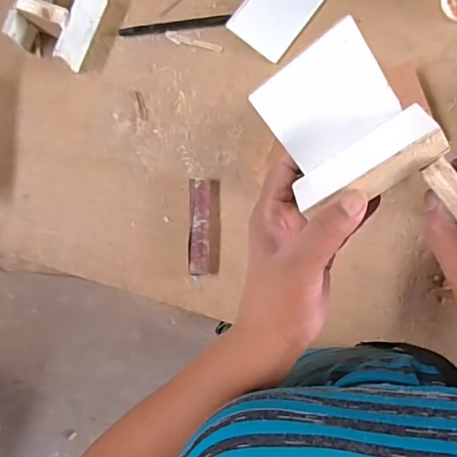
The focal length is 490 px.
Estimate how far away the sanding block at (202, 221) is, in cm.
49.9
